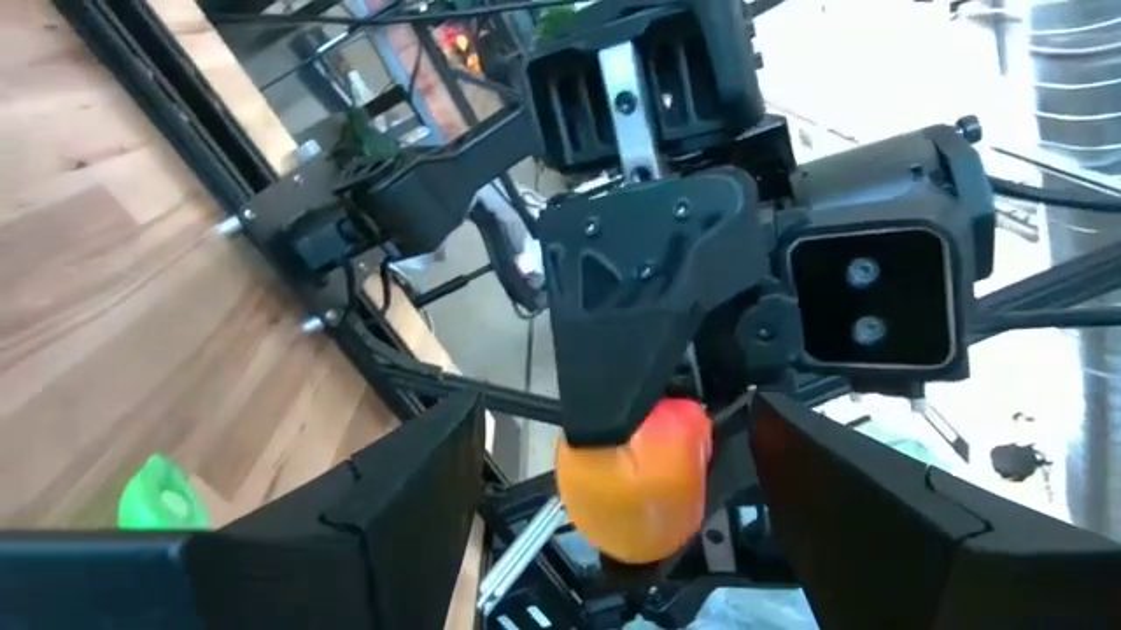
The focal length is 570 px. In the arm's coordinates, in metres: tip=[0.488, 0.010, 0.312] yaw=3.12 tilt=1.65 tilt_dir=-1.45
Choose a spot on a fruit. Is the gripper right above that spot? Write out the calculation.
Fruit: pixel (640, 476)
Spot straight below the gripper: (616, 418)
Error right in the picture ≈ 0.008 m
Error up in the picture ≈ -0.011 m
Picture right, in the arm's axes = (cos(yaw), sin(yaw)) = (cos(3.12), sin(3.12)) = (-1.000, 0.022)
Picture up, in the arm's axes = (-sin(yaw), cos(yaw)) = (-0.022, -1.000)
Move = error right * picture right + error up * picture up = 0.008 * (-1.000, 0.022) + (-0.011) * (-0.022, -1.000) = (-0.008, 0.011) m
Goal = tip + move = (0.488, 0.010) + (-0.008, 0.011) = (0.480, 0.021) m
Length of the move = sqrt((-0.008)^2 + 0.011^2) = 0.014 m
Lined up (within 0.02 m)? 0.014 < 0.02, so yes
